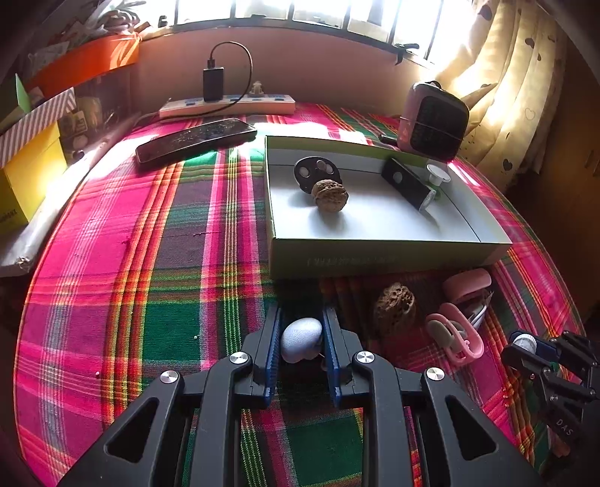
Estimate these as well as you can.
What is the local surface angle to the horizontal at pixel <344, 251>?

88°.

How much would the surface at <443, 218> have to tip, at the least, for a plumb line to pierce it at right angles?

1°.

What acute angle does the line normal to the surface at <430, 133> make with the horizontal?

4°.

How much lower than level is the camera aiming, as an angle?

47°.

